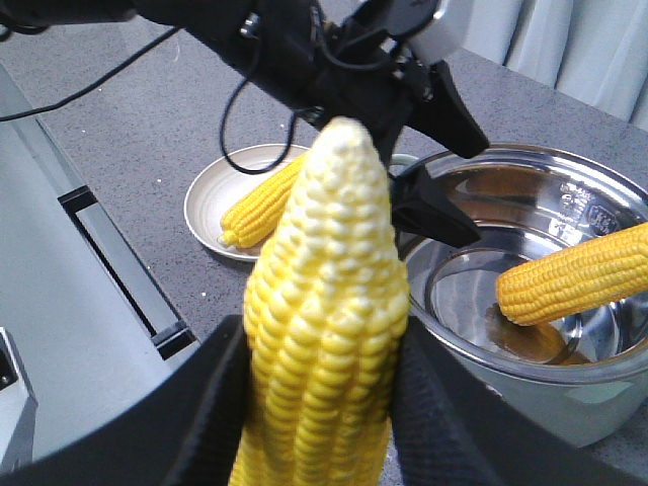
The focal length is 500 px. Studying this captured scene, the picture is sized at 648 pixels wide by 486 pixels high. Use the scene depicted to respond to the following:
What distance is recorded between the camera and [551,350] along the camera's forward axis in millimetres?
436

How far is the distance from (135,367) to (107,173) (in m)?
0.934

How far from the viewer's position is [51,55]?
36.33 inches

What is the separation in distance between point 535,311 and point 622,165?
35.6cm

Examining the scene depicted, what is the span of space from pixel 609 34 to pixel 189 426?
790mm

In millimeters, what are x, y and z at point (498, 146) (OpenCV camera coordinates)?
(164, -75, 469)

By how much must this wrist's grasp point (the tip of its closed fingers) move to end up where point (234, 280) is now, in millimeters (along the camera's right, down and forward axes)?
(-94, 28, 420)

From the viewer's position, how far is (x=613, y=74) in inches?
27.02

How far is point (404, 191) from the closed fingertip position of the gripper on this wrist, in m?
0.188

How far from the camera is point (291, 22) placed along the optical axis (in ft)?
0.900

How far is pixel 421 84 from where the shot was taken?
30.5cm

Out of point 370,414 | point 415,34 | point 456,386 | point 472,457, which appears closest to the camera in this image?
point 472,457

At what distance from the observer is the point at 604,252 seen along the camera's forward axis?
35.5 centimetres

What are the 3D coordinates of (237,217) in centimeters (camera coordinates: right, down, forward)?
(-9.2, -1.0, 54.5)

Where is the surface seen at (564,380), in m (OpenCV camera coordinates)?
(0.149, 0.094, 0.311)

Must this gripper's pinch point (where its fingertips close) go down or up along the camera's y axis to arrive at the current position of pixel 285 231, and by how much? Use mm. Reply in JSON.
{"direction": "up", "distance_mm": 29}

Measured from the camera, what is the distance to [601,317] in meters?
0.424

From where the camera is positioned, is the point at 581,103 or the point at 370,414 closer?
the point at 370,414

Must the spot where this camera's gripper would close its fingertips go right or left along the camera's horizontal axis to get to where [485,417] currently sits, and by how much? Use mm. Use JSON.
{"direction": "right", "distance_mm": 25}

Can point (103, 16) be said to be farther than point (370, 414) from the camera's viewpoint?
Yes

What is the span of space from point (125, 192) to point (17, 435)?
0.299m

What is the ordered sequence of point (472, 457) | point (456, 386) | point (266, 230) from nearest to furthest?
point (472, 457)
point (456, 386)
point (266, 230)

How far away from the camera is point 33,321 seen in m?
1.533

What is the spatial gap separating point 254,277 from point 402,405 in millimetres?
41

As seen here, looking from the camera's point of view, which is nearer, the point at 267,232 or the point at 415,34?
the point at 415,34

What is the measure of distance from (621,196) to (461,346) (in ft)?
0.649

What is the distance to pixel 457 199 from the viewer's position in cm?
48.4
